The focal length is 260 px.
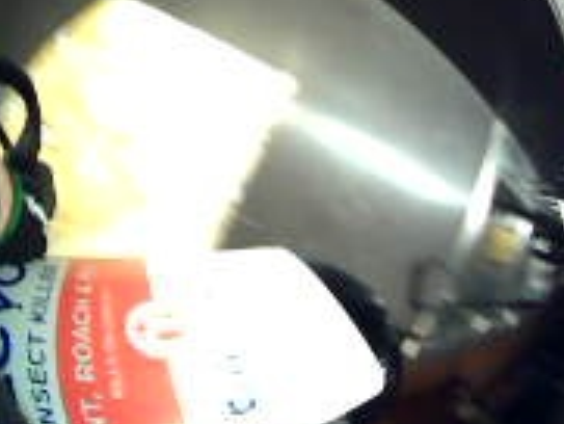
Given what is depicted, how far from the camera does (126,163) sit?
24.1cm

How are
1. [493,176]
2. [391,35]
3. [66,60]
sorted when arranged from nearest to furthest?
1. [66,60]
2. [391,35]
3. [493,176]

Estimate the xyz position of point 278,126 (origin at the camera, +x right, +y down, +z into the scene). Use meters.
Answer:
(-0.004, -0.097, 0.280)

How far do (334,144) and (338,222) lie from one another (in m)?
0.099

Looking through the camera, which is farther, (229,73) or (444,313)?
(444,313)

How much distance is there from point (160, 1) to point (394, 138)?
35.7 centimetres

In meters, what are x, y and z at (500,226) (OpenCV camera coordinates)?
(0.492, 0.065, 0.447)

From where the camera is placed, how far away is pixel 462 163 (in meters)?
0.362

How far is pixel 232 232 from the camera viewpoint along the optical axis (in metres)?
0.293

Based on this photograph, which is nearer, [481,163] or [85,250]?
[85,250]

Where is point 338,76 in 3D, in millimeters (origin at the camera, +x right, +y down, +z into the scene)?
(72, -167, 283)

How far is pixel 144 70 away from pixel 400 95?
0.335 meters

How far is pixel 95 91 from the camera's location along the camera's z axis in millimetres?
213

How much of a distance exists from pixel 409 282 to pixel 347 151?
24.6 cm

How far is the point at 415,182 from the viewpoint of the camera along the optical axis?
34.2cm

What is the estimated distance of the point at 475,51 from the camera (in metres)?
0.272

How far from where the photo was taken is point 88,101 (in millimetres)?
213

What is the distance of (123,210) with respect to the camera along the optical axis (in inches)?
9.89

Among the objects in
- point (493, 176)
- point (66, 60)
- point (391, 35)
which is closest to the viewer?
point (66, 60)

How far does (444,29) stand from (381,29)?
0.111 metres

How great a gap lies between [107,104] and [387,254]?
41.3 centimetres

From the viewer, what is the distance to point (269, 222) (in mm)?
302

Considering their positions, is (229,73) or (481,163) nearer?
(229,73)
